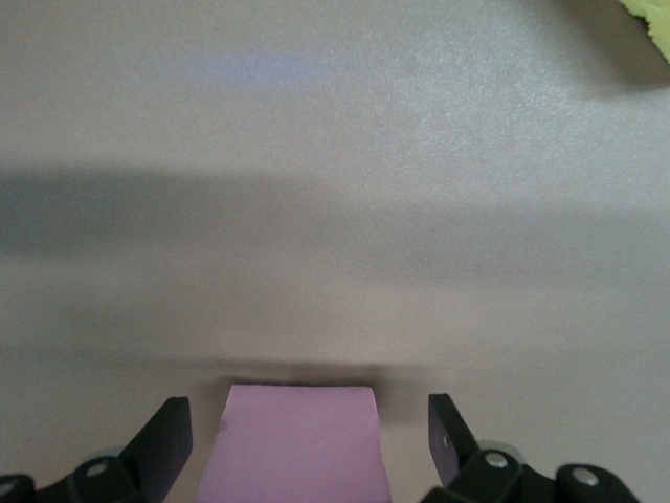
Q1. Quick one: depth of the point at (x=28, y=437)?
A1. about 168 mm

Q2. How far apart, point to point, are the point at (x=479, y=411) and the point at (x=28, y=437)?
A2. about 192 mm

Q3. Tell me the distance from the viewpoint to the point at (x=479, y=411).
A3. about 176 mm

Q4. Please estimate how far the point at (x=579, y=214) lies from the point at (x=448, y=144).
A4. about 60 mm

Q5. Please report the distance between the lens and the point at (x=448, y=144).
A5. about 148 mm

